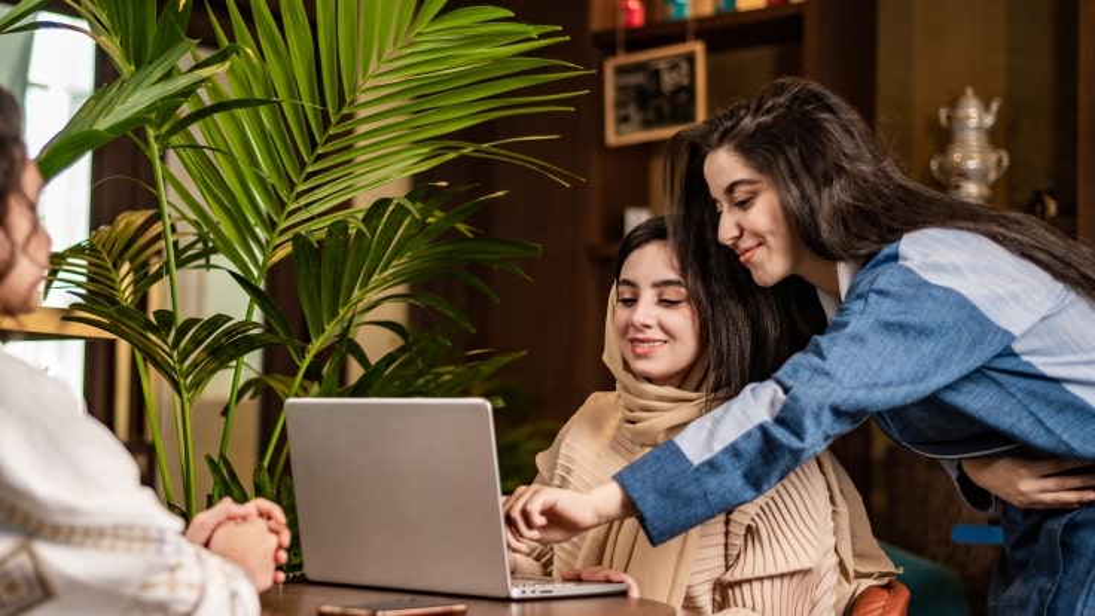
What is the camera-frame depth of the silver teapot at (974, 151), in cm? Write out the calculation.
Edge pixels: (968, 85), (968, 202)
Actual span across the line of sight ≈ 32.3 cm
Span in pixels = 202 − 85 = 117 px
Focal length ≈ 1420 px
Distance from the camera = focal length × actual span / span in pixels = 1420 × 32.3 / 117 = 392.0 cm
